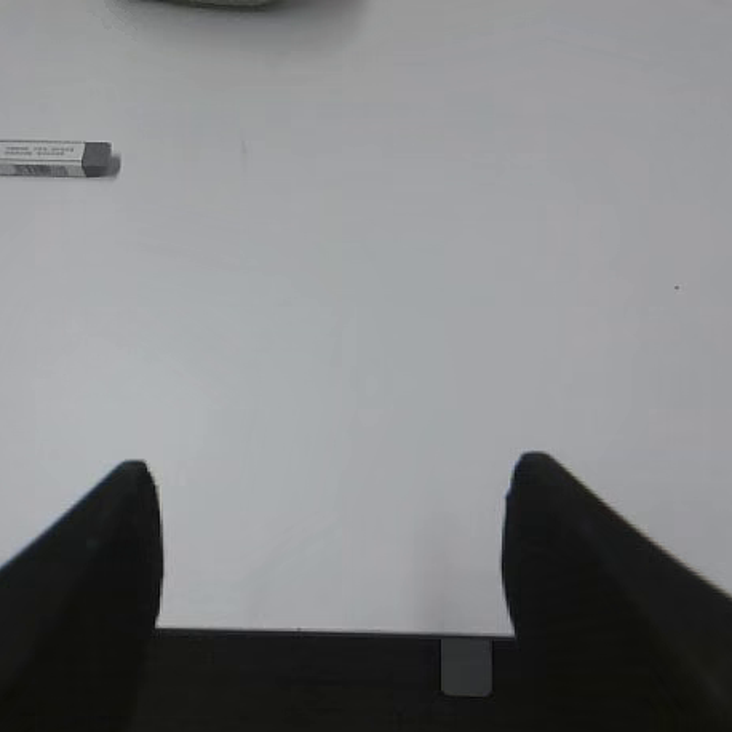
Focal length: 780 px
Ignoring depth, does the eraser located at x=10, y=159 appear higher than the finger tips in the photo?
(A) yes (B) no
A
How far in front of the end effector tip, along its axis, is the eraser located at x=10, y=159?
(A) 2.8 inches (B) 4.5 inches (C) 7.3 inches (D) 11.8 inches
D
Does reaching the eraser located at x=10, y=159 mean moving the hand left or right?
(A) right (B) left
B
